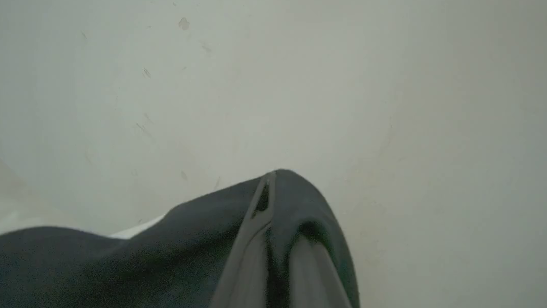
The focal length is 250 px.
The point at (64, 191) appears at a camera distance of 54 cm.
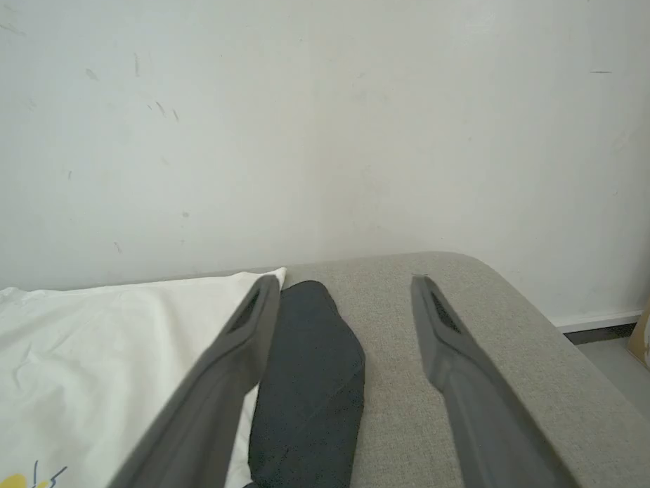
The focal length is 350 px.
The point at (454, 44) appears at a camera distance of 48 cm.
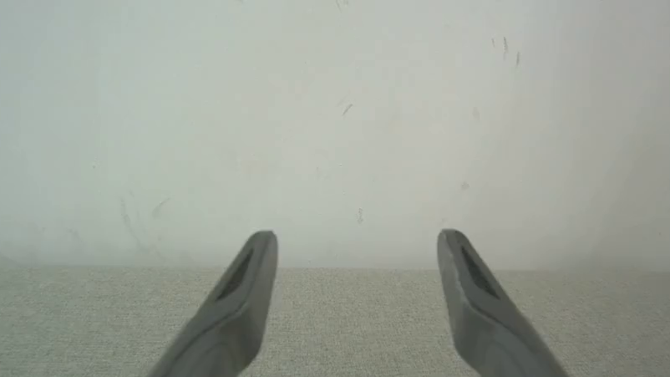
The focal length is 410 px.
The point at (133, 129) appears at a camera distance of 45 cm.
